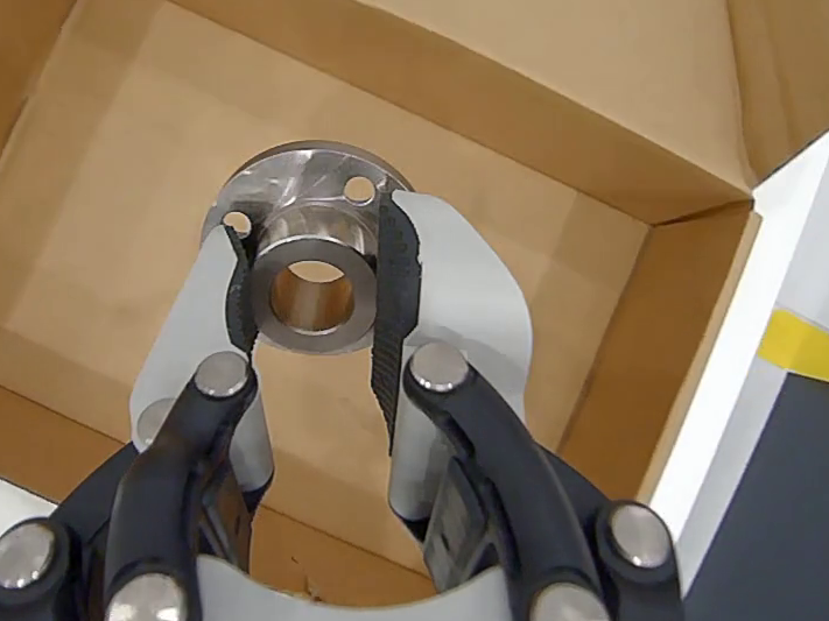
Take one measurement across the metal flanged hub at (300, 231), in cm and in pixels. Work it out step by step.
Actual size ≈ 5.1 cm
Edge pixels: (272, 341), (323, 142)
Apparent size = √((323 − 272)² + (341 − 142)²) = 205 px
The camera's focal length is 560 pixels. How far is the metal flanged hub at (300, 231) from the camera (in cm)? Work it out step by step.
Distance from the camera = focal length × actual size / apparent size = 560 × 5.1 / 205 = 13.9 cm
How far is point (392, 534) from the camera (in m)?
0.268
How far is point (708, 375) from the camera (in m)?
0.278
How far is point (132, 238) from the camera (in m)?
0.272
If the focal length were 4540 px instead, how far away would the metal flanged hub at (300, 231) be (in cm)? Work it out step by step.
Distance from the camera = focal length × actual size / apparent size = 4540 × 5.1 / 205 = 112.9 cm
